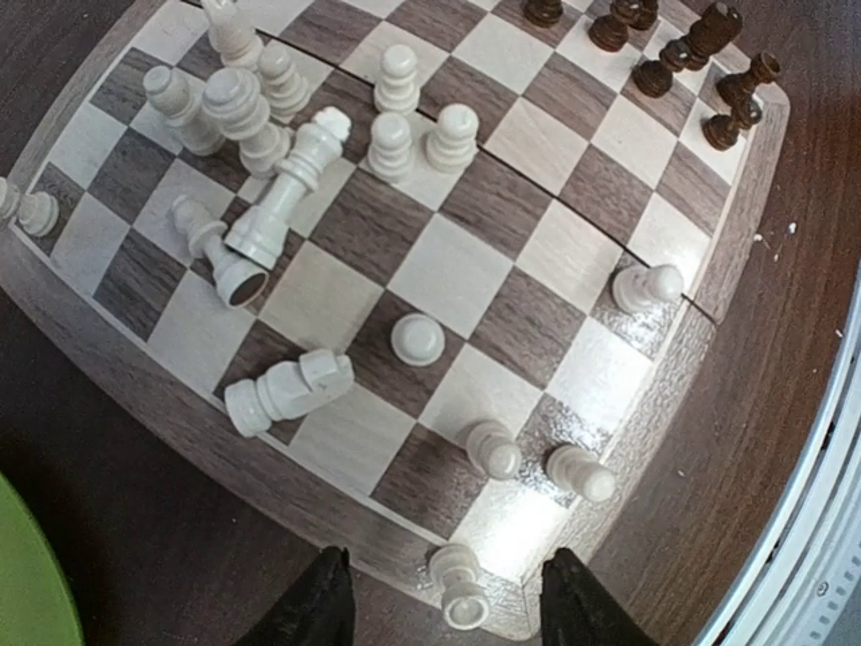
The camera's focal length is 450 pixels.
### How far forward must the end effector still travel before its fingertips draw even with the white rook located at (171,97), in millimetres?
56 millimetres

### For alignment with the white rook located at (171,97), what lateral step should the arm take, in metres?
0.079 metres to the left

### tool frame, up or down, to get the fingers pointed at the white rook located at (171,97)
Up

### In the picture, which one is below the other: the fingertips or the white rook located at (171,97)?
The fingertips

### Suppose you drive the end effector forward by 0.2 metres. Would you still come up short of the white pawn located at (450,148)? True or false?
False

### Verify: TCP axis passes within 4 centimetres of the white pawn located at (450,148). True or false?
False

